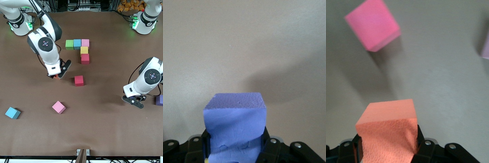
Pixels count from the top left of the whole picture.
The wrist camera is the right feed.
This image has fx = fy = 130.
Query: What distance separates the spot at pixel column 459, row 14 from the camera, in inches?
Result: about 10.0 in
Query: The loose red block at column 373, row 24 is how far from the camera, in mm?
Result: about 192 mm
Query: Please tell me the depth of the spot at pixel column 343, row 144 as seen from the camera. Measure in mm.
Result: about 109 mm
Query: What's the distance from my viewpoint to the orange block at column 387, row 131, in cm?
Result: about 12.1 cm
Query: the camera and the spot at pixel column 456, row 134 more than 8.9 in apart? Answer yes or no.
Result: yes
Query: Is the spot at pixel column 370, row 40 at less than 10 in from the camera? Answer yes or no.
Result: yes
